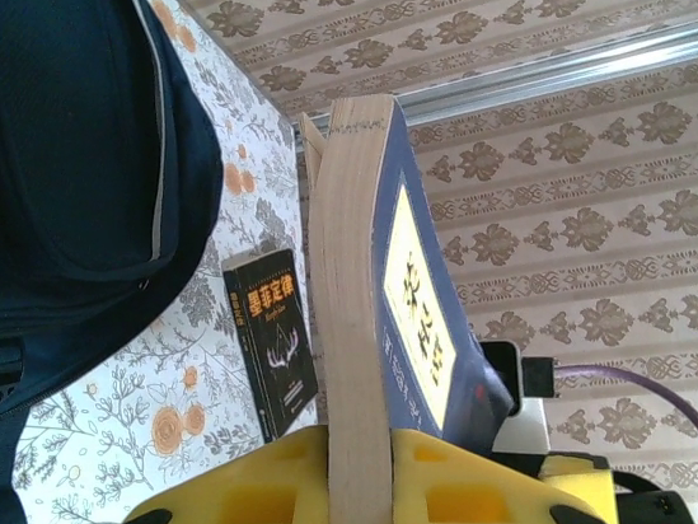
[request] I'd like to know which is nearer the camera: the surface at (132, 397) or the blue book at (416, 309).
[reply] The blue book at (416, 309) sits closer.
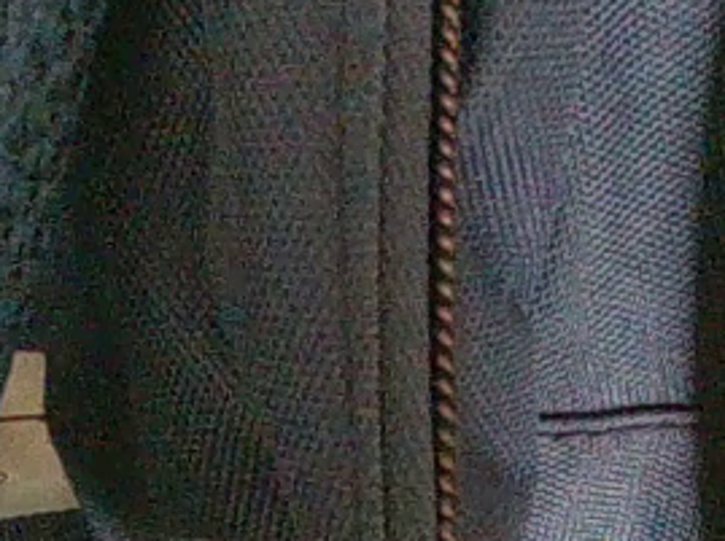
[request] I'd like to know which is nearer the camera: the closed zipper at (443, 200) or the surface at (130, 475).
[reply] The closed zipper at (443, 200) sits closer.
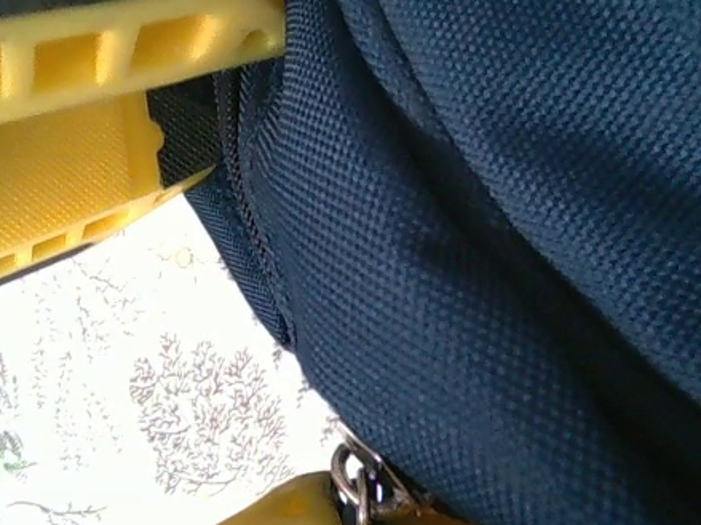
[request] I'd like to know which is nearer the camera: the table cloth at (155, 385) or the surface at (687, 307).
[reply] The surface at (687, 307) sits closer.
